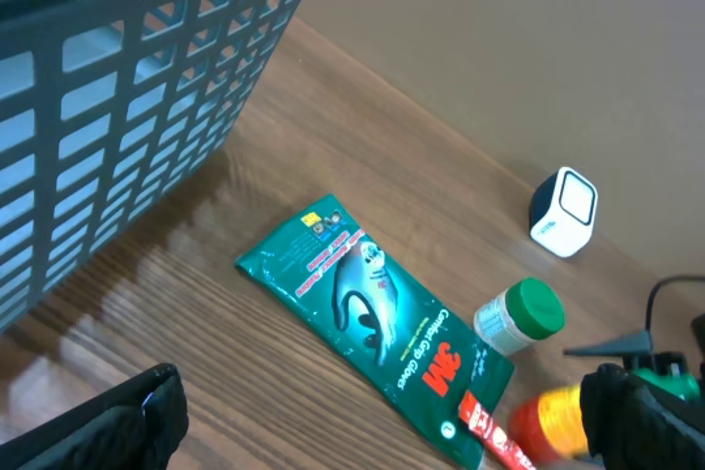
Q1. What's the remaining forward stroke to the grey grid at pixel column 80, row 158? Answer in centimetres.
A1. 12.7 cm

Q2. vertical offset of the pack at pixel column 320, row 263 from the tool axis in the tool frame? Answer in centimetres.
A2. 13.4 cm down

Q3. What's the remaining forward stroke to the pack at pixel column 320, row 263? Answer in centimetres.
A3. 28.9 cm

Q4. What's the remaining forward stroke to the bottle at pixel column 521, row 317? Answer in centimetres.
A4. 29.1 cm

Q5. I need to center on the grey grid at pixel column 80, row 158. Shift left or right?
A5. left

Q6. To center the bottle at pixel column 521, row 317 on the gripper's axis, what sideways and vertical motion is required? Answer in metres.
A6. 0.137 m to the right; 0.200 m down

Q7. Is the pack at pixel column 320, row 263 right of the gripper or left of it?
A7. left

